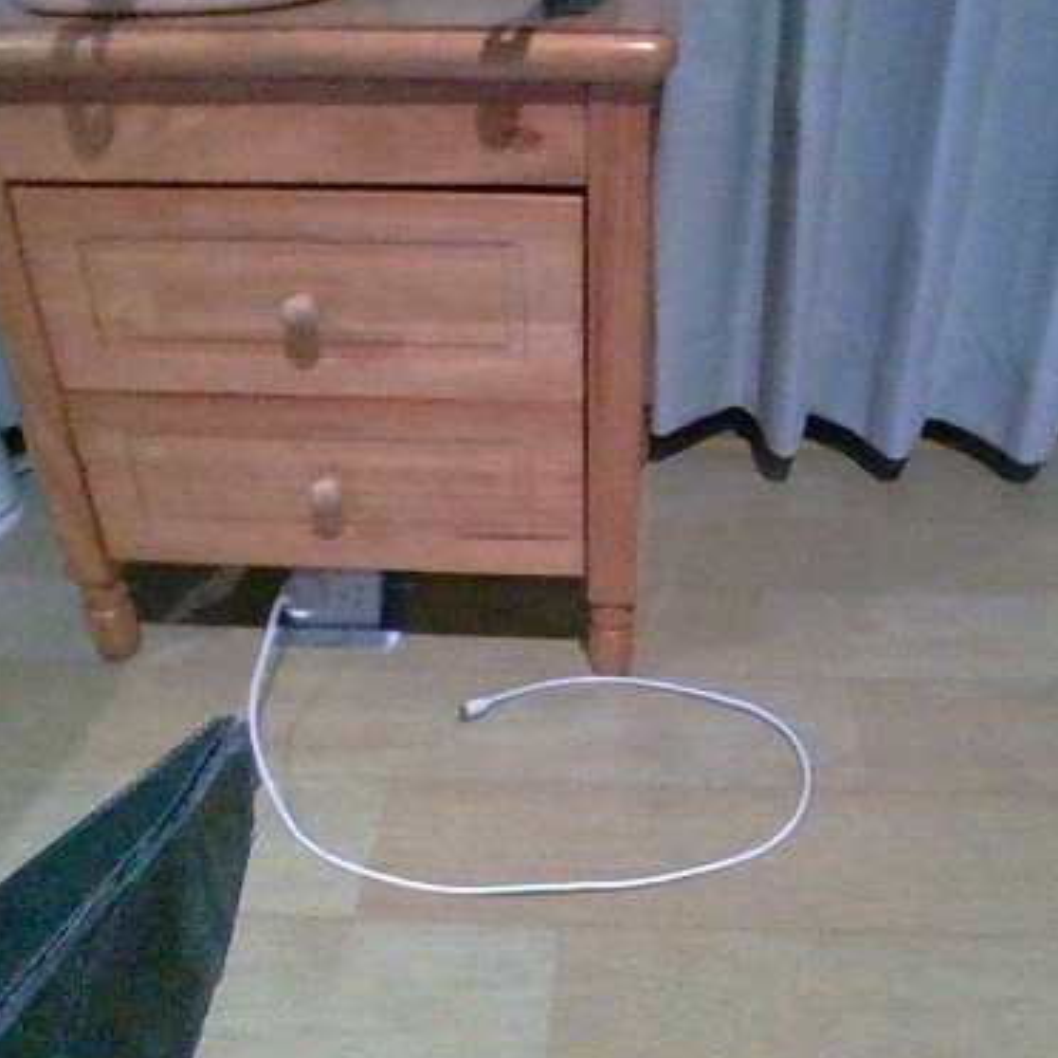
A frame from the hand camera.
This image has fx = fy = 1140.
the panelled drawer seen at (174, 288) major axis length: 15.1 in.
